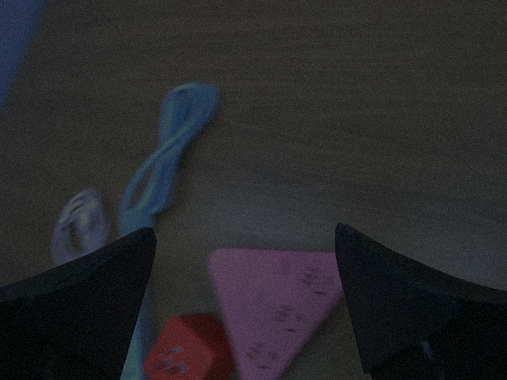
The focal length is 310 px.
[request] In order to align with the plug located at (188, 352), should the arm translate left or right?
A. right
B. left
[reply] B.
